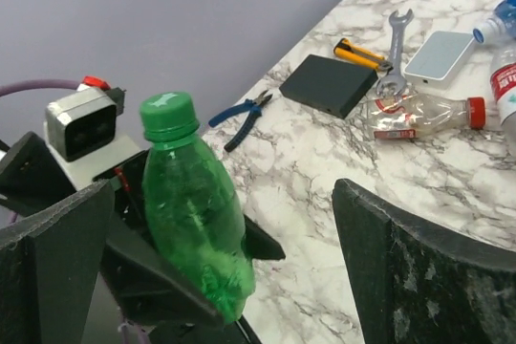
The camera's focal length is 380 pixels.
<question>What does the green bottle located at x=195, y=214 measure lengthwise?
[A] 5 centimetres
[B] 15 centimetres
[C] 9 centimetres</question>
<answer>B</answer>
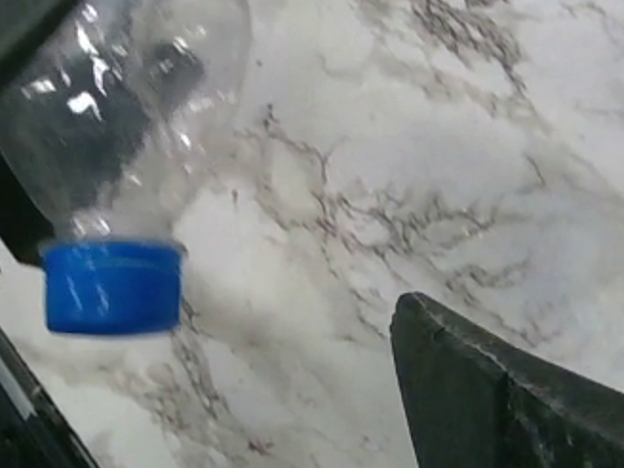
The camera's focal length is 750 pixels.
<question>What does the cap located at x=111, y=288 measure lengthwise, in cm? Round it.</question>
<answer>3 centimetres</answer>
